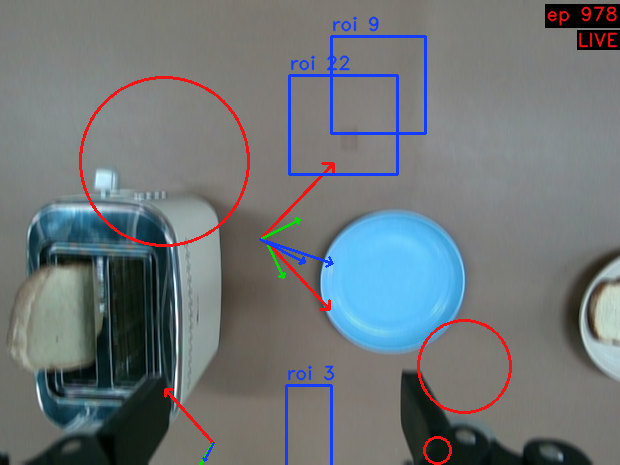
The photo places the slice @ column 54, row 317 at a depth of 36.3 centimetres.
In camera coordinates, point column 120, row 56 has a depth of 53.5 centimetres.
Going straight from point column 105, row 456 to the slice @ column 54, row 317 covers 32.2 centimetres.
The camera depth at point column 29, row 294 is 34.3 centimetres.
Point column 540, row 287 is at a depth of 56.1 centimetres.
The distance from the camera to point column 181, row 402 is 42.1 centimetres.
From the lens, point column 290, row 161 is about 54.8 centimetres away.
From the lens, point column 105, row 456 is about 10.0 centimetres away.
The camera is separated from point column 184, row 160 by 55.1 centimetres.
